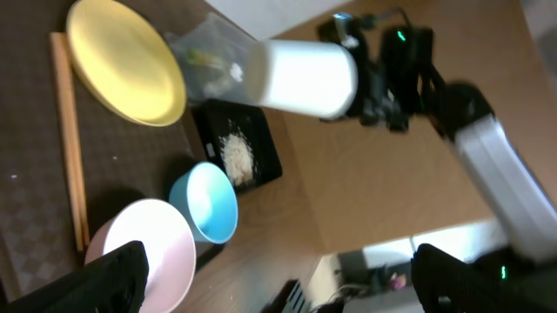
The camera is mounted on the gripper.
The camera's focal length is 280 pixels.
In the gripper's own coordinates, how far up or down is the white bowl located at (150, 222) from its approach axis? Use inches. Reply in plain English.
It's 5.5 inches down in the gripper's frame.

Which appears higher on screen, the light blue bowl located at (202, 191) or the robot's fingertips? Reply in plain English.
In the picture, the light blue bowl located at (202, 191) appears higher than the robot's fingertips.

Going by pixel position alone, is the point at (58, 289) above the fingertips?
No.

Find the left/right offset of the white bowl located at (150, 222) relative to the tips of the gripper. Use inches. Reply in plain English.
That's 6.0 inches left.

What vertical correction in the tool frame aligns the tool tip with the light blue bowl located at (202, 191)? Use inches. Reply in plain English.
It's 7.1 inches down in the gripper's frame.

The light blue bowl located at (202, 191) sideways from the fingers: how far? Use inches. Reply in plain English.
Estimate: 5.0 inches left.

